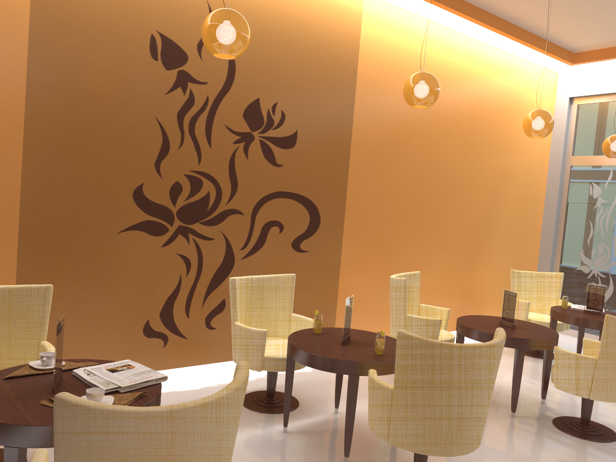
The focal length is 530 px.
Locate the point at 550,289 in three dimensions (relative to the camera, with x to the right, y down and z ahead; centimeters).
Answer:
(312, 75, 687)

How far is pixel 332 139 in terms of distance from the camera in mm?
5511

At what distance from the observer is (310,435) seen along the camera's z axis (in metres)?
3.80

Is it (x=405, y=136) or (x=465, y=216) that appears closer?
(x=405, y=136)

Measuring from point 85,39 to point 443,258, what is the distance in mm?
4735

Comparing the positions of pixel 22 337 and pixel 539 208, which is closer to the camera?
pixel 22 337

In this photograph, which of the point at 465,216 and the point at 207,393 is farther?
the point at 465,216

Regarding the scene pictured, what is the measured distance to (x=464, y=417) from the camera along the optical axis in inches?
113

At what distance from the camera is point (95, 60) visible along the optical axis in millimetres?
4038

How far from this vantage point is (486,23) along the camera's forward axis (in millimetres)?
6158

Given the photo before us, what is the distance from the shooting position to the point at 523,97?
7517mm

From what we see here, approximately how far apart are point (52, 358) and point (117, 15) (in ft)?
8.76

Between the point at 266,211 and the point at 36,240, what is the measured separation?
201 cm

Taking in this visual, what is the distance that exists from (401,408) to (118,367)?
1.53m

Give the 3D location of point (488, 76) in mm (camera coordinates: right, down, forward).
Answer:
(2359, -2028, 6984)

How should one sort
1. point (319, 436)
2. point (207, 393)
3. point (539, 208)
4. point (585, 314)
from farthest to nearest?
point (539, 208)
point (585, 314)
point (207, 393)
point (319, 436)

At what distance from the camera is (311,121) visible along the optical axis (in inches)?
210

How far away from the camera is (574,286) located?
7.82m

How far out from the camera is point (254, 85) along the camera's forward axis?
4887 mm

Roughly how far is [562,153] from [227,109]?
551cm

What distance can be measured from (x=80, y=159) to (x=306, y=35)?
8.06 ft

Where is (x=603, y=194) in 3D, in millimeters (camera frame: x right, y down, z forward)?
(4175, -523, 7548)

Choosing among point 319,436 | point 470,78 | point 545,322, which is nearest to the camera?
point 319,436
